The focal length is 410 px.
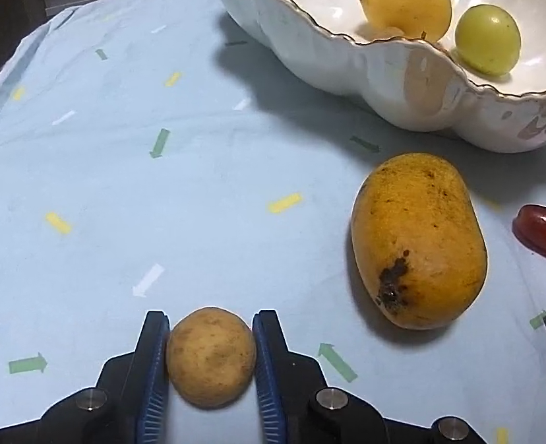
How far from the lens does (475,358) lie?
0.127 metres

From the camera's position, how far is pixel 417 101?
0.485ft

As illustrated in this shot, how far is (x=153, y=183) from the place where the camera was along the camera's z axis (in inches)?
6.55

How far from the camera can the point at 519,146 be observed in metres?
0.155

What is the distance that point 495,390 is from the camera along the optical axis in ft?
0.389

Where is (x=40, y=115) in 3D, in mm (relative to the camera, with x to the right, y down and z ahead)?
(-126, -60, 191)

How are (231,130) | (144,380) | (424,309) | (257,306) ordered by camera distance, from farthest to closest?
1. (231,130)
2. (257,306)
3. (424,309)
4. (144,380)

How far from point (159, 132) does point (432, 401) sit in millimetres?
164

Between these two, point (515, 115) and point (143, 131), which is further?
point (143, 131)

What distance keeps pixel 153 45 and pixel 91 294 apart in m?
0.186

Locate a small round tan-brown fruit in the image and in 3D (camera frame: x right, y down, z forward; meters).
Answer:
(210,357), at (-0.016, 0.036, 0.101)

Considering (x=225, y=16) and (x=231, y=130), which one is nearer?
(x=231, y=130)

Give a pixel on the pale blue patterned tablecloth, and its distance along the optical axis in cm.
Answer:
(84, 182), 16.3 cm

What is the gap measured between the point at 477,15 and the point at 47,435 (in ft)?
0.964

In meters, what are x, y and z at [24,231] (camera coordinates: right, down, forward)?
(-0.101, 0.004, 0.144)

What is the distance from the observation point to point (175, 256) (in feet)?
0.476

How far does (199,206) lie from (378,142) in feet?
0.310

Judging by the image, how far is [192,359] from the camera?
0.331 ft

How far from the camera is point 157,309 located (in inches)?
5.16
